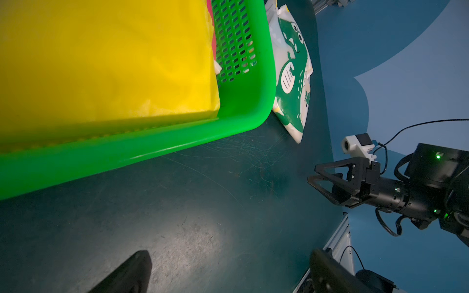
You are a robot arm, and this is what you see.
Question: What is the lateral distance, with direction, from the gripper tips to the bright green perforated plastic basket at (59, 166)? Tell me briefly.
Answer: Estimate: 8.5 centimeters to the left.

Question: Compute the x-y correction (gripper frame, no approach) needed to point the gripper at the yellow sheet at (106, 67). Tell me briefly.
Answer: Move 8.0 centimeters to the left and 8.6 centimeters up.

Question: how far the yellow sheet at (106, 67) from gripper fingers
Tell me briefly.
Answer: Approximately 12.9 centimeters.

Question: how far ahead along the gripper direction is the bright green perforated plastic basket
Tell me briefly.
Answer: Approximately 0.7 centimeters.

